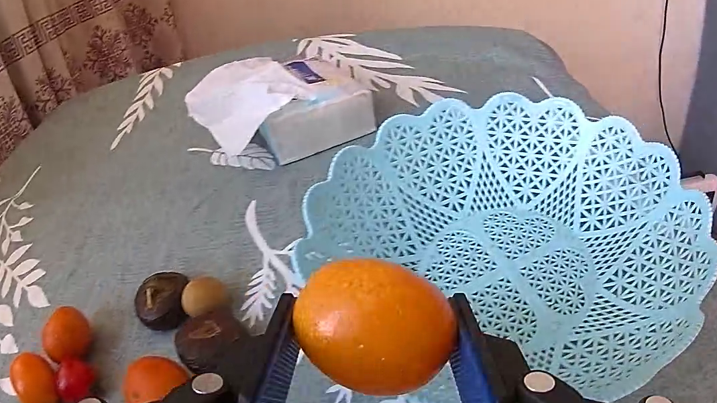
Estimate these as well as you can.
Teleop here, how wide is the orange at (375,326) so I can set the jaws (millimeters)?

43 mm

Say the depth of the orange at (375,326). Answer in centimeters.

9.8 cm

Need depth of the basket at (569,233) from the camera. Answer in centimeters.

23.6 cm

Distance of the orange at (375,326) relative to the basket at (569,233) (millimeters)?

186 mm

